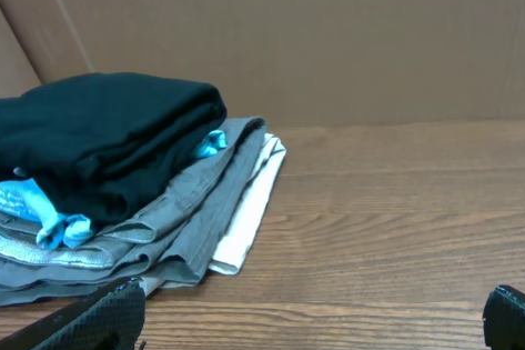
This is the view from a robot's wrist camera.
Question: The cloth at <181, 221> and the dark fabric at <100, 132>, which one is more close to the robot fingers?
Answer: The answer is the cloth.

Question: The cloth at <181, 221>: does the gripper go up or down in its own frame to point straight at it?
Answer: It's down.

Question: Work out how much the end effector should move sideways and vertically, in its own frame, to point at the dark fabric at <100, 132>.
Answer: Move 19.3 cm left and 3.7 cm down.

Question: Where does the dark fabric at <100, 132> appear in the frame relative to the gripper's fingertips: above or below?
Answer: The dark fabric at <100, 132> appears above the gripper's fingertips in the frame.

